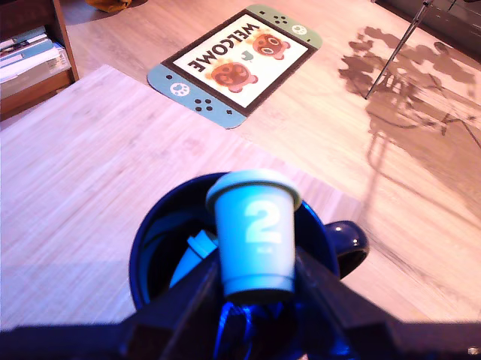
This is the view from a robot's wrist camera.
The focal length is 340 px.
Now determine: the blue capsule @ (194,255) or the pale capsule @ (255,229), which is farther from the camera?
the blue capsule
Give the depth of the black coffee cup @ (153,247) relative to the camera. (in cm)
14.3cm
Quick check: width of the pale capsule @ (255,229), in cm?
2.7cm
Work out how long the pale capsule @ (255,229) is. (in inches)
1.7in
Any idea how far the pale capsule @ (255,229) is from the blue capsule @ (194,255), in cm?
6.6cm
